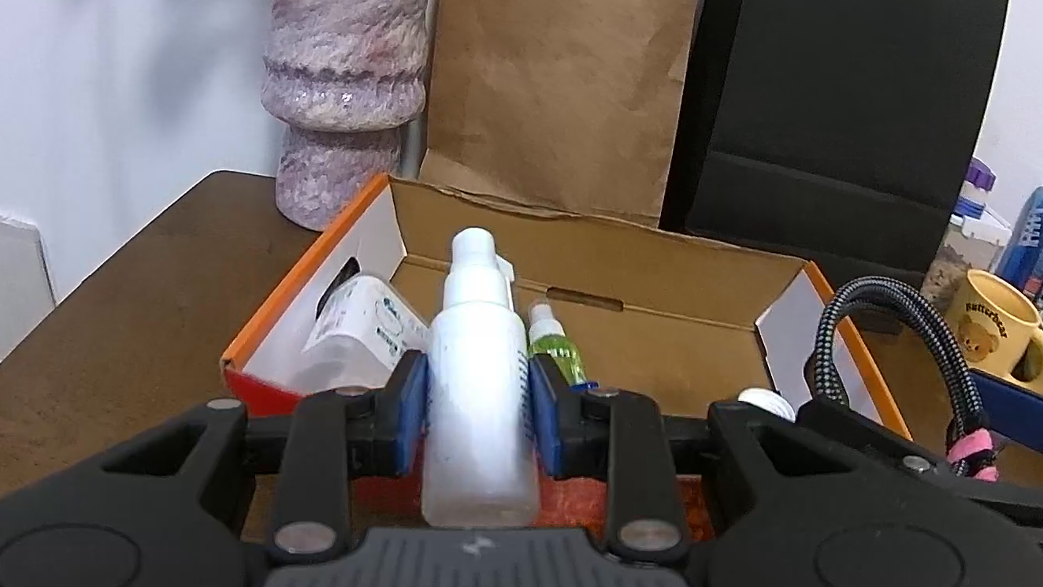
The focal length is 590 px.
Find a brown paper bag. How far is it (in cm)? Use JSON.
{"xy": [563, 35], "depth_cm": 44.3}
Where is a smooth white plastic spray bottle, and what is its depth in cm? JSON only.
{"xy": [480, 479], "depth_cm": 11.8}
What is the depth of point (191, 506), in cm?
6.0
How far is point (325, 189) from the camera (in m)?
0.464
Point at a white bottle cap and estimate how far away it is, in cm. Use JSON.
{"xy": [542, 319], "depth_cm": 37.5}
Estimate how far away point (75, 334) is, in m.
0.317
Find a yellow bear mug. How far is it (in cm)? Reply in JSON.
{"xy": [979, 326], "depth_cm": 37.7}
